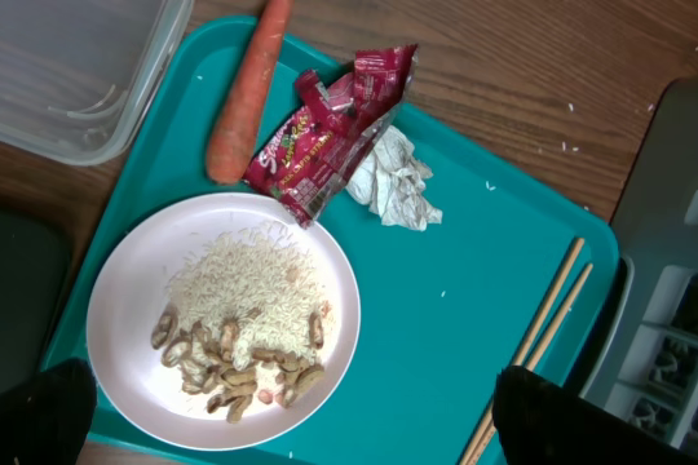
Question: Sliding the camera sideways to centre the white plate located at 129,299, which way should it move, left or right?
Answer: left

Question: To move the carrot located at 233,140 away from the middle of the image, do I slide it right or left?
Answer: left

Question: Suppose the white plate located at 129,299 gets nudged to the right in the picture; would it end up more centred?
Answer: yes

Question: Should a rope on the carrot located at 233,140 be pulled rightwards to centre it in the frame?
Answer: yes

